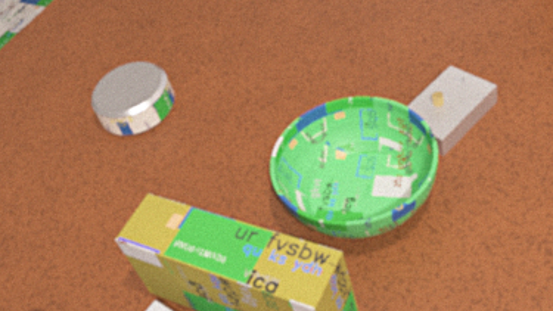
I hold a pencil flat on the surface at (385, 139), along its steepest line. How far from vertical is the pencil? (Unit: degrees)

37°

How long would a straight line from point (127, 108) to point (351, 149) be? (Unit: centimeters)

23.7 cm

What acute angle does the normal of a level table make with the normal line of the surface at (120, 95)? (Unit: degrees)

0°

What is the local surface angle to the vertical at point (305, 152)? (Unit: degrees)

31°

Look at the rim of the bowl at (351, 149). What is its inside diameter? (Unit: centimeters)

13.2 cm

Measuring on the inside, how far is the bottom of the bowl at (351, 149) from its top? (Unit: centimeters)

4.7 cm

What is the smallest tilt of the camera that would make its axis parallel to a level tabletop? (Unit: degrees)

47°

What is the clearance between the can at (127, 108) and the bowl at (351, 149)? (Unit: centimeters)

17.0 cm

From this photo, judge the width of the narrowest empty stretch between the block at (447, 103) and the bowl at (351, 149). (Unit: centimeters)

1.4 cm

